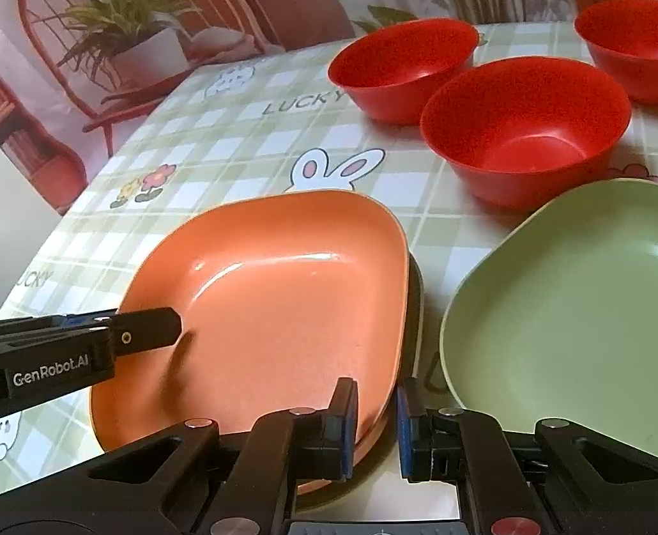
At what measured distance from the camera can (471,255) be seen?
0.812 ft

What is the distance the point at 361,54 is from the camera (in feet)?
1.21

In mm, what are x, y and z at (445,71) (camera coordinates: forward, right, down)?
(291, 75, -130)

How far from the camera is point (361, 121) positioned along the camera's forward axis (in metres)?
0.38

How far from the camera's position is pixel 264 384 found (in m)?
0.19

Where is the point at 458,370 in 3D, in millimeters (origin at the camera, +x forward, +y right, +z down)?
(183, 51, 41)

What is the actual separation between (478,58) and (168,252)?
0.32 m

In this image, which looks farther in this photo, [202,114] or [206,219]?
[202,114]

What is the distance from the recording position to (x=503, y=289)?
0.20m

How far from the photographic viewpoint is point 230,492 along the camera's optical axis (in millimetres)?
65

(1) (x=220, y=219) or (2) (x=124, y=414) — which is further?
(1) (x=220, y=219)

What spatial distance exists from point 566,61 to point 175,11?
0.56m

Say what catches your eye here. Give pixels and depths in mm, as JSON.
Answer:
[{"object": "orange plate", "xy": [277, 304], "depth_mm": 212}, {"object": "green plate", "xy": [635, 323], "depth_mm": 180}]

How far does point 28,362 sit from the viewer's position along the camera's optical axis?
12.8cm

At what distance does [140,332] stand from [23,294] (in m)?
0.34

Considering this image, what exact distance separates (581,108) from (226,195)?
0.27m

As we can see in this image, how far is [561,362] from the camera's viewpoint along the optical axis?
187mm

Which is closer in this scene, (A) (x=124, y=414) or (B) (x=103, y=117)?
(A) (x=124, y=414)
